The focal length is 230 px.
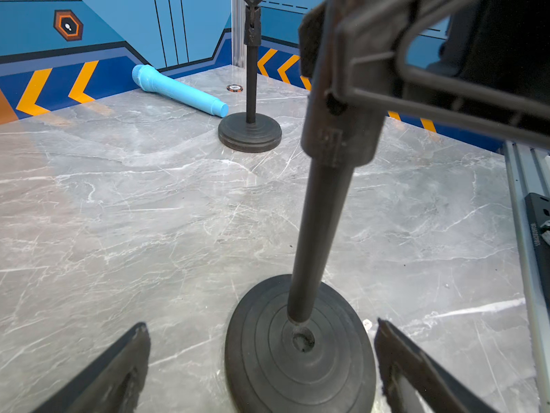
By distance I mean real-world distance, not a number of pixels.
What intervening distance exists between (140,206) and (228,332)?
179mm

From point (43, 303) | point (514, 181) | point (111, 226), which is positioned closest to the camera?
point (43, 303)

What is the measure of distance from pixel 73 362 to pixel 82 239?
0.112 m

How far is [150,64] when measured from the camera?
1.793ft

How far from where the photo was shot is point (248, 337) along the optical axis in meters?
0.173

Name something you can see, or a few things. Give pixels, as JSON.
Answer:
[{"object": "black pole", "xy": [320, 221]}]

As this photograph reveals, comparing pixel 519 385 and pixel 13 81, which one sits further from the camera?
pixel 13 81

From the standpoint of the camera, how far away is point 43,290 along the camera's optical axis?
0.190 meters

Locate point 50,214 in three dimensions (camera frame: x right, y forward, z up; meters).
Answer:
(-0.249, 0.244, -0.008)

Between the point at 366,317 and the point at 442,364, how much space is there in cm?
6.1

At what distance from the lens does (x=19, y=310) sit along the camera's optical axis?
177 millimetres

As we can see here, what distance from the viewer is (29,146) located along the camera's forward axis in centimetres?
32.0

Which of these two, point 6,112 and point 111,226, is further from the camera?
point 6,112

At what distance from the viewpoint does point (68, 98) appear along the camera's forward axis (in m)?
0.439

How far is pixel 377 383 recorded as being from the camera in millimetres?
182

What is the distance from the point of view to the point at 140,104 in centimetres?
45.2

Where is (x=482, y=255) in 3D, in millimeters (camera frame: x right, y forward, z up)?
(240, 280, -53)

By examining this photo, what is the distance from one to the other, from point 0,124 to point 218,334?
52.3 cm
